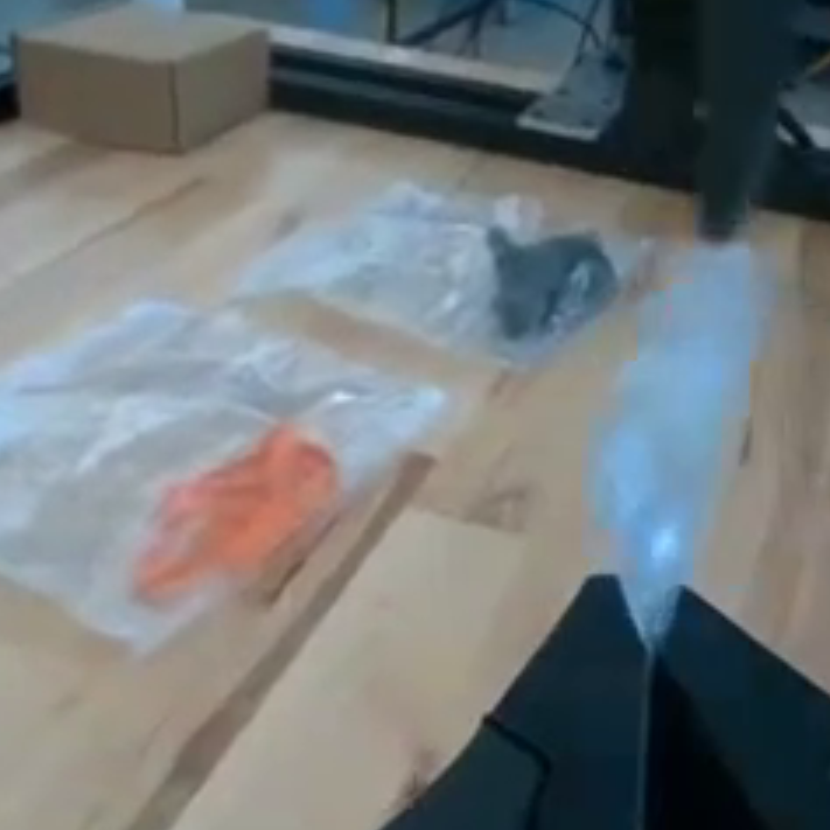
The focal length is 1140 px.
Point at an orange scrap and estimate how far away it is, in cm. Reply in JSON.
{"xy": [250, 506], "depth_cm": 37.5}
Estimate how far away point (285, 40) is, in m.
0.809
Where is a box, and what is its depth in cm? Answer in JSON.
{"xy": [141, 78], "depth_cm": 61.9}
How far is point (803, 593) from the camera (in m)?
0.372
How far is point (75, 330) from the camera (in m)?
0.466
